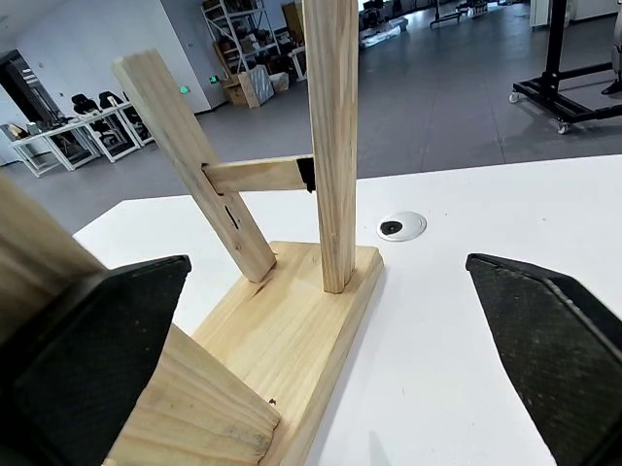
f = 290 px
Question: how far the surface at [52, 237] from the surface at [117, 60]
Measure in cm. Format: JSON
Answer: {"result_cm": 18.8}

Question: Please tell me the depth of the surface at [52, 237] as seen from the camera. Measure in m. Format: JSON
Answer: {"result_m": 0.077}

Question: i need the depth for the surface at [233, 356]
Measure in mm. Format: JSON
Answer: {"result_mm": 241}

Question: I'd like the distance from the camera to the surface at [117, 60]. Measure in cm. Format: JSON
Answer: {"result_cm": 20.0}

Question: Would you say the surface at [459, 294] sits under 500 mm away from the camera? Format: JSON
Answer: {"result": true}

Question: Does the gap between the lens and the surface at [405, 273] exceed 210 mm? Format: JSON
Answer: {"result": true}

